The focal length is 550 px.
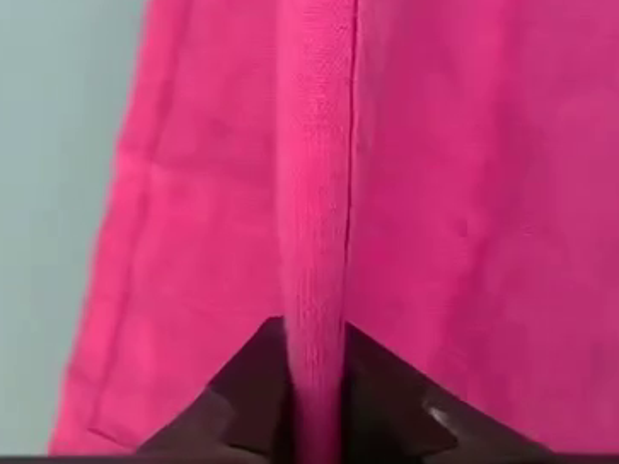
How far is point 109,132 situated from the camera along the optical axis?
19.7 centimetres

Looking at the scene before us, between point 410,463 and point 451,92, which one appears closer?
point 410,463

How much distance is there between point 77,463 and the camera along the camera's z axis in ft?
0.113

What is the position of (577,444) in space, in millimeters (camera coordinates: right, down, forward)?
(73, 58, 157)

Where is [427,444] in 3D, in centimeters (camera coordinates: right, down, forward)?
(1.3, 2.3, 6.1)

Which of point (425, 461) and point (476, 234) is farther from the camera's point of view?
point (476, 234)

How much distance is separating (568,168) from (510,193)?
0.018 metres

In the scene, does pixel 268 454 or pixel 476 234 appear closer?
pixel 268 454

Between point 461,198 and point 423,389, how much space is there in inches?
4.13

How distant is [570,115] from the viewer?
17.4cm

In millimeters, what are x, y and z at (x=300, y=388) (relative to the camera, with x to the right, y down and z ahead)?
(-1, 23, 81)

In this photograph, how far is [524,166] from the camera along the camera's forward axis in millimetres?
172

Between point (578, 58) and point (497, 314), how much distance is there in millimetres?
82

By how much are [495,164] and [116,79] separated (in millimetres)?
135

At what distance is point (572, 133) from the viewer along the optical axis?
0.173 m

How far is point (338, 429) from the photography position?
8.2 centimetres

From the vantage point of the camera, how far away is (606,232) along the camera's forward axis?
0.546 ft

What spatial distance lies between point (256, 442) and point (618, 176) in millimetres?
149

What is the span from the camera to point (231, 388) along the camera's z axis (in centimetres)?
7.4

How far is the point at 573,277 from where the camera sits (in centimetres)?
16.5

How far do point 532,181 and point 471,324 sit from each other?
0.047 meters
